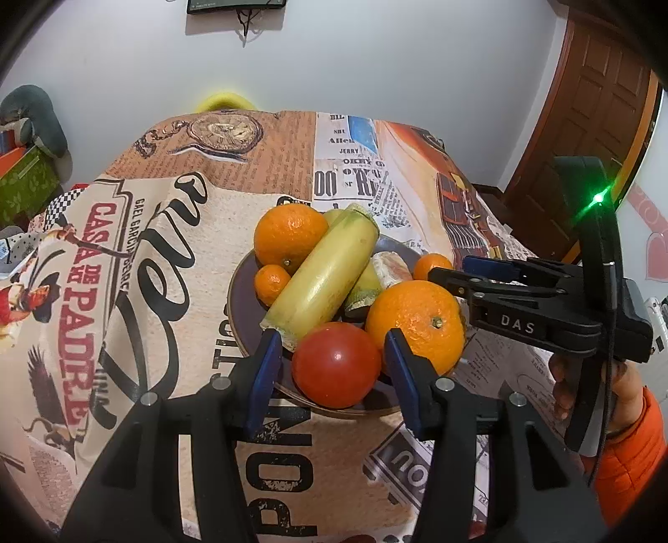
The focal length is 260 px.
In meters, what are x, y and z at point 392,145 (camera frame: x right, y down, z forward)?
(0.103, -0.220, 0.412)

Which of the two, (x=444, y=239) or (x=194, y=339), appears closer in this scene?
(x=194, y=339)

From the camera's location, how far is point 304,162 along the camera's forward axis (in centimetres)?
35.9

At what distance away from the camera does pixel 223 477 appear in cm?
4.0

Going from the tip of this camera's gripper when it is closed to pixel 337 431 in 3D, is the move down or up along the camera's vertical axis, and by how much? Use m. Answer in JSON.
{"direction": "down", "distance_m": 0.070}

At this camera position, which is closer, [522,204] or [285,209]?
[285,209]

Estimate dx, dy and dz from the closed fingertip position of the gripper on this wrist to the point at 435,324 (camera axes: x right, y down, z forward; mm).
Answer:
(58, -3, 5)

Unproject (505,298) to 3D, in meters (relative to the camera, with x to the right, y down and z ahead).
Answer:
(0.095, 0.017, 0.120)

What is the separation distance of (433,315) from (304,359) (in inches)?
3.00

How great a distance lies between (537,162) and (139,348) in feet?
7.498

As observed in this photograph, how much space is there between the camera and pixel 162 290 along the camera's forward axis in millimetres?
181

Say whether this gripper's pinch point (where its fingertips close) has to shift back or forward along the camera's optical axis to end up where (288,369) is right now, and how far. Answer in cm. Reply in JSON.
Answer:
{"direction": "forward", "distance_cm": 2.0}

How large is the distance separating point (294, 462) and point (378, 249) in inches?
8.06

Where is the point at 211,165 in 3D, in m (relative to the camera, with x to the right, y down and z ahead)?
(-0.164, -0.139, 0.295)

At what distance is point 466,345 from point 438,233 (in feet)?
0.485

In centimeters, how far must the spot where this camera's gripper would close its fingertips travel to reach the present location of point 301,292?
4.0

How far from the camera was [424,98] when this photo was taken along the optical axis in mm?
1121

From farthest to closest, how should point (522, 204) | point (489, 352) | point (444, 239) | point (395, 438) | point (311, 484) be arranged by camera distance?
point (522, 204), point (444, 239), point (489, 352), point (395, 438), point (311, 484)

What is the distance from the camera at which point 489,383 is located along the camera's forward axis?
17.7 cm

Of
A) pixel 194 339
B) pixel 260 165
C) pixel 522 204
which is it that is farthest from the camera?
pixel 522 204

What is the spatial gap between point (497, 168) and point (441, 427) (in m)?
2.265

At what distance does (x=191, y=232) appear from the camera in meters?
0.227

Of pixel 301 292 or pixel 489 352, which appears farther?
pixel 489 352

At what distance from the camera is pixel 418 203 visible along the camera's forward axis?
0.323 m

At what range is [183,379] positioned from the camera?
0.142 metres

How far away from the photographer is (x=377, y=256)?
23.9 cm

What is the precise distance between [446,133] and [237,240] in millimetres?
1577
